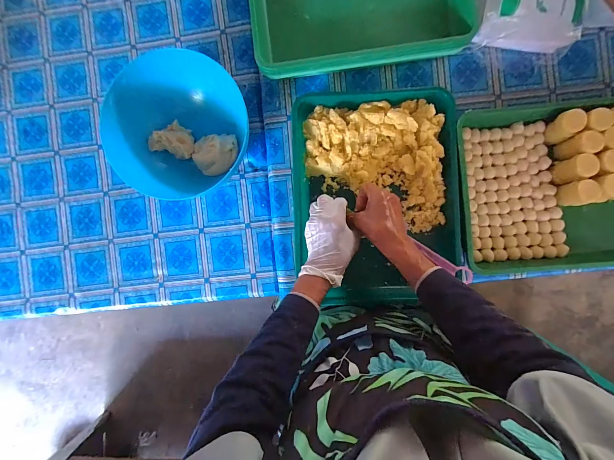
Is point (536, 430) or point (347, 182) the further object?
point (347, 182)

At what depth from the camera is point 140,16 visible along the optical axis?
0.571 meters

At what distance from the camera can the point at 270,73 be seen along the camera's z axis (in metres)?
0.467

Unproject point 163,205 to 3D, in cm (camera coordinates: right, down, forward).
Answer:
(-28.7, -4.9, 56.9)

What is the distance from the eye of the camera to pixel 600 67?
499 mm

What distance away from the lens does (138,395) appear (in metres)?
1.270

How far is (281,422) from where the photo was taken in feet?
1.082

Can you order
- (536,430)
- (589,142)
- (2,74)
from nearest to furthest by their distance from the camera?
1. (536,430)
2. (589,142)
3. (2,74)

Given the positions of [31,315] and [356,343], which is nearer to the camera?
[356,343]

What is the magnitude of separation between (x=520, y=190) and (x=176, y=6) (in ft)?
2.417

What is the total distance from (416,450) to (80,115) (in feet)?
2.486

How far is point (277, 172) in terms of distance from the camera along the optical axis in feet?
1.744

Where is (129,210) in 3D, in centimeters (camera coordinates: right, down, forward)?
(-35.7, -4.1, 57.1)

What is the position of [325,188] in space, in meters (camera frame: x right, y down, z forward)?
(0.034, -0.076, 0.518)

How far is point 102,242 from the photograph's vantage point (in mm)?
584

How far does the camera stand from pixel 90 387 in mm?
1284

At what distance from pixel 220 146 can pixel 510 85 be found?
533 mm

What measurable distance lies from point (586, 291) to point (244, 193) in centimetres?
144.2

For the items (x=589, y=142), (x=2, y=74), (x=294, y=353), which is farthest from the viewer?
(x=2, y=74)

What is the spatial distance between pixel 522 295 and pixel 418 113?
110.5 centimetres

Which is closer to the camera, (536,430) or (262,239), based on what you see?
(536,430)

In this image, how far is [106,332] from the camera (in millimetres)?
1273

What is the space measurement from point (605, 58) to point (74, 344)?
190.6cm
